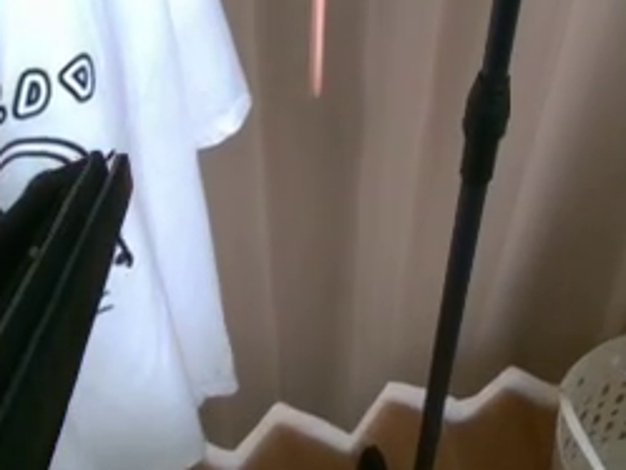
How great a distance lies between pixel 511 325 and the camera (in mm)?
1267

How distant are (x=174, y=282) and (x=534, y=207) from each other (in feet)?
1.732

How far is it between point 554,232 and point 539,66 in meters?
0.290

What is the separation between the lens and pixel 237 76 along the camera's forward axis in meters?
0.727

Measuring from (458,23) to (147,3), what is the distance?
0.425 metres

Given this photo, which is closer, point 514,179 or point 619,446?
point 514,179

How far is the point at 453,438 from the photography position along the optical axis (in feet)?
4.474

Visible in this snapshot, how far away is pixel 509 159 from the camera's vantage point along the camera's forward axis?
3.353ft

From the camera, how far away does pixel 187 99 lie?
2.290ft

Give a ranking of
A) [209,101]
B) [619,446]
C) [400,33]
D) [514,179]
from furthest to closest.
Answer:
[619,446]
[514,179]
[400,33]
[209,101]

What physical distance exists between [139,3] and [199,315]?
1.194 ft

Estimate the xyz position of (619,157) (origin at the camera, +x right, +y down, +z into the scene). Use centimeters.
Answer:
(40.1, -10.3, 105.8)

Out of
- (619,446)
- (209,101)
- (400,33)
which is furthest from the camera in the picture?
(619,446)

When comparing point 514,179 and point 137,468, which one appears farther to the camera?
point 514,179

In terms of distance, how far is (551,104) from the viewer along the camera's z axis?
97.0cm

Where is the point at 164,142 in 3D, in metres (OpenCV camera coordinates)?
(-0.121, -0.077, 0.686)

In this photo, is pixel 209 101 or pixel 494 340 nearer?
pixel 209 101

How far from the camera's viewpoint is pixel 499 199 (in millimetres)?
1064

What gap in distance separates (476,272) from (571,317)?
24.6cm

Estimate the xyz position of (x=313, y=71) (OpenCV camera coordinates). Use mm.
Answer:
(0, -178, 894)

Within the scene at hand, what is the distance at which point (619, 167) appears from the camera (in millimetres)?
1070

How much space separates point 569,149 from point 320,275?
0.364 meters

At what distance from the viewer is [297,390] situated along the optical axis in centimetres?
132.7
